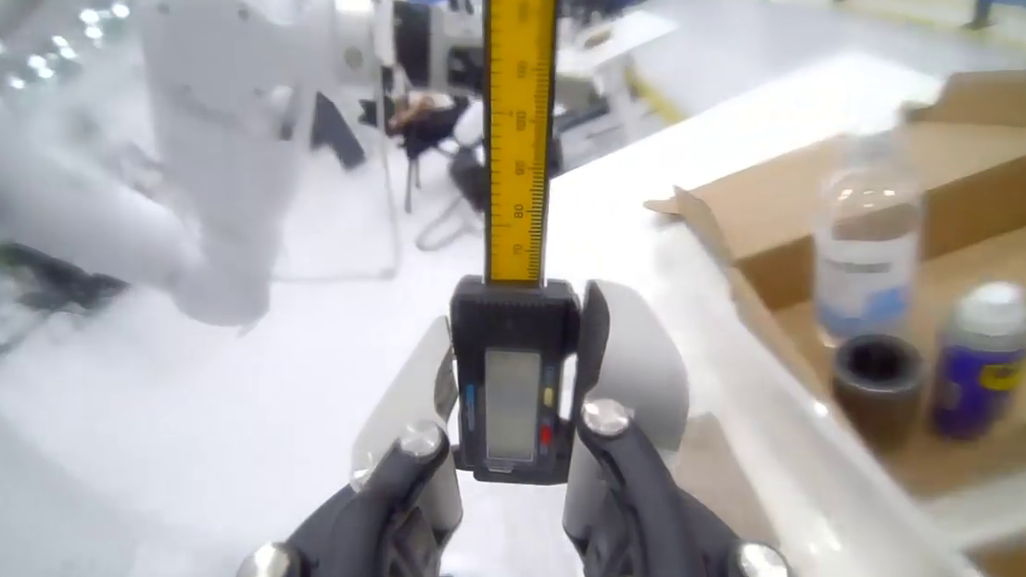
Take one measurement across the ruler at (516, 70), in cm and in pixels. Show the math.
True size ≈ 1.4 cm
Edges: (486, 69), (553, 72)
Size in pixels = sqrt((553 - 486)^2 + (72 - 69)^2) = 67 px
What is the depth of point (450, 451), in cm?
8.5
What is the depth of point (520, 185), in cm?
10.1
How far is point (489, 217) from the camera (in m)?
0.10
